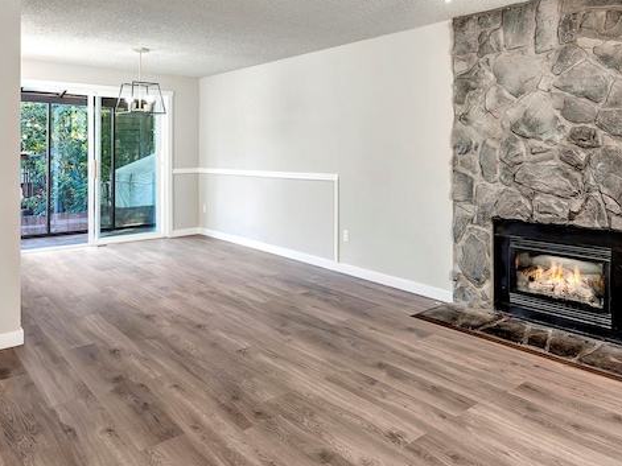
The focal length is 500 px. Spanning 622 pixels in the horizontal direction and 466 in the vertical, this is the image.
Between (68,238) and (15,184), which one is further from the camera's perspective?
(68,238)

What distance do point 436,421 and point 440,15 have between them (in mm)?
3137

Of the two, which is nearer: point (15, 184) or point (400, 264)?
point (15, 184)

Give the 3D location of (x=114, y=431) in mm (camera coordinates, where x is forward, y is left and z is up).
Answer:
(2330, 882, -895)

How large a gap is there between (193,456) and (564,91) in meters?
3.21

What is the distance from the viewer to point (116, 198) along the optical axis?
7.50 meters

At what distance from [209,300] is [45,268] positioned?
8.10 feet

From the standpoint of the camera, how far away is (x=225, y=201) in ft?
24.4

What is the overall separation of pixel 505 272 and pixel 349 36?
2.63 metres

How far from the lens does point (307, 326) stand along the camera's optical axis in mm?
3723

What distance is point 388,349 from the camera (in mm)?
3248

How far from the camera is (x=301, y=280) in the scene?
5093mm

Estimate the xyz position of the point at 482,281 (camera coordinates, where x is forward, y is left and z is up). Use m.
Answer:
(3.95, -1.40, -0.40)

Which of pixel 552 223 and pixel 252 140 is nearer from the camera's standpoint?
pixel 552 223

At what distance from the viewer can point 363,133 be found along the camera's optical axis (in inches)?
195

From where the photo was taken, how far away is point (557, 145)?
3.40 metres

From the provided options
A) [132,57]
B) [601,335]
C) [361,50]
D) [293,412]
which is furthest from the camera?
[132,57]

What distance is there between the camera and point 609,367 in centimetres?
282

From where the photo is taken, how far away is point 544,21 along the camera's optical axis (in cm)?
342

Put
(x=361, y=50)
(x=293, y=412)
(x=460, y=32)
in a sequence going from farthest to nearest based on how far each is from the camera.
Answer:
(x=361, y=50) > (x=460, y=32) > (x=293, y=412)

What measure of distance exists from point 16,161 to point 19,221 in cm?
39

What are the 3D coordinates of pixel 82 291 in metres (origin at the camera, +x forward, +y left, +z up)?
(4.80, 2.10, -0.54)

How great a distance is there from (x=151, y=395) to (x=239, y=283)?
7.75 feet
